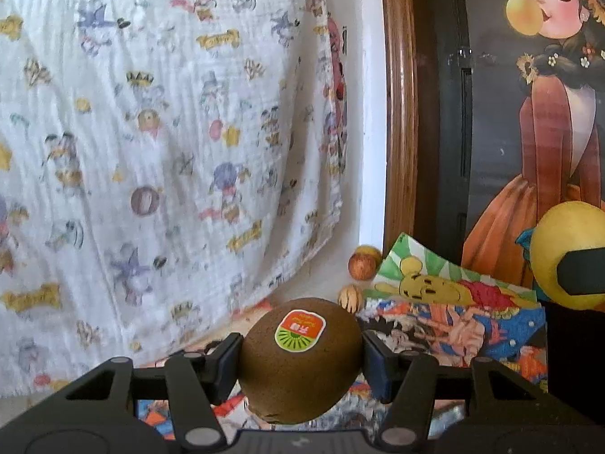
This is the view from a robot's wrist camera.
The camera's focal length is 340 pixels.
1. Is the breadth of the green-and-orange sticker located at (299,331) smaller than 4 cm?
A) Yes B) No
A) Yes
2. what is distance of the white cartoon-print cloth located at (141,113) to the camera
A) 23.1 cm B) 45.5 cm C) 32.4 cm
C) 32.4 cm
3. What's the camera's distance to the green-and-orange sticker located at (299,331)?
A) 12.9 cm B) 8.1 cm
A) 12.9 cm
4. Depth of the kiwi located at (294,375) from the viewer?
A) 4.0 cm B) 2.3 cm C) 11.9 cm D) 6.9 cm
C) 11.9 cm
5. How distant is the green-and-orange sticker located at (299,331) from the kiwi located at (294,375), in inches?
0.7 in
